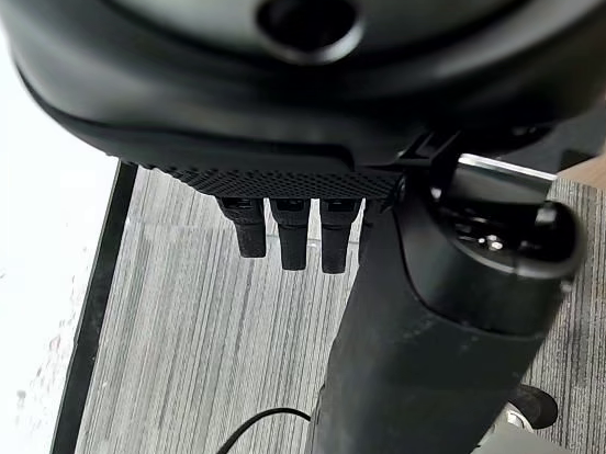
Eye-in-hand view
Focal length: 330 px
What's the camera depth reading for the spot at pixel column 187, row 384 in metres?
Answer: 0.620 m
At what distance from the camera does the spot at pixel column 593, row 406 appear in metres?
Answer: 0.431 m
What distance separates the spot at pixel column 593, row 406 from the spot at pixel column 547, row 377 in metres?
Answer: 0.066 m
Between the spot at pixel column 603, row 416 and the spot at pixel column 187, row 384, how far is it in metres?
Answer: 0.671 m
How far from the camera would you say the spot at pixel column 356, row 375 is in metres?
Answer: 0.069 m
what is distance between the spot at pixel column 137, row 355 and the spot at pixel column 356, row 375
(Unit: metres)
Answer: 0.725 m
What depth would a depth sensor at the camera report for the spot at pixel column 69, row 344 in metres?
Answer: 0.690 m
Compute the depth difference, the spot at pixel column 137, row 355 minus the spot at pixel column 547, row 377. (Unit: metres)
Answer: 0.210 m
